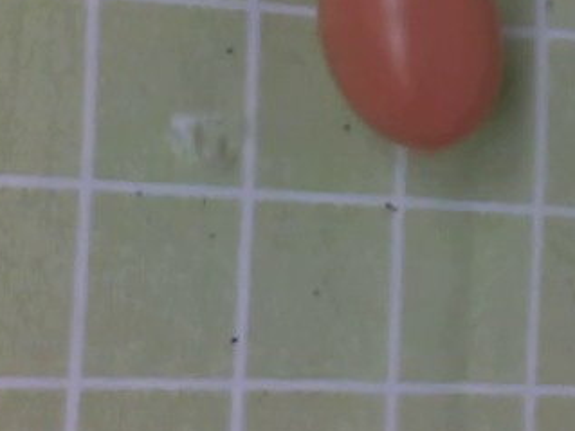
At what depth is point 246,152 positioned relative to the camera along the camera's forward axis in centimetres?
27.8

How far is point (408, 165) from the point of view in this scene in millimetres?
289

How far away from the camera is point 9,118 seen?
0.265 metres

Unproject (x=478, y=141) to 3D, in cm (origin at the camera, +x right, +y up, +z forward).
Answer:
(5.2, 2.0, 29.3)

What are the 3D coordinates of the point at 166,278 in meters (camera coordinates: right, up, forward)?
(-0.030, -0.016, 0.276)

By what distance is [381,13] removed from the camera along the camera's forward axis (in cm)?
24.8

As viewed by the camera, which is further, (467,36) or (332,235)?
(332,235)

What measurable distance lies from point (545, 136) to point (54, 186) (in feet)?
0.431

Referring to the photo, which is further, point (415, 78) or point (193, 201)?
point (193, 201)

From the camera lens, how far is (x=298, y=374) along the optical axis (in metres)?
0.284

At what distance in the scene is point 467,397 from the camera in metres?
0.295

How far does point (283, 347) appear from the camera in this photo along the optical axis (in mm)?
283

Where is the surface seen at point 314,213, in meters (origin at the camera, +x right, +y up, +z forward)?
(0.007, 0.000, 0.283)

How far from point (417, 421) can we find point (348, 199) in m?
0.062

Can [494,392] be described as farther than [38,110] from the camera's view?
Yes

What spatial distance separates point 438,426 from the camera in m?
0.293

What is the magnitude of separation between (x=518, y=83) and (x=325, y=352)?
0.294 feet

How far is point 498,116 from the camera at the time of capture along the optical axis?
29.4 cm

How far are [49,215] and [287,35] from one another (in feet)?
0.247

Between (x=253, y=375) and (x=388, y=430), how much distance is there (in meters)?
0.040

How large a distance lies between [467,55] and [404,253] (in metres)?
0.062
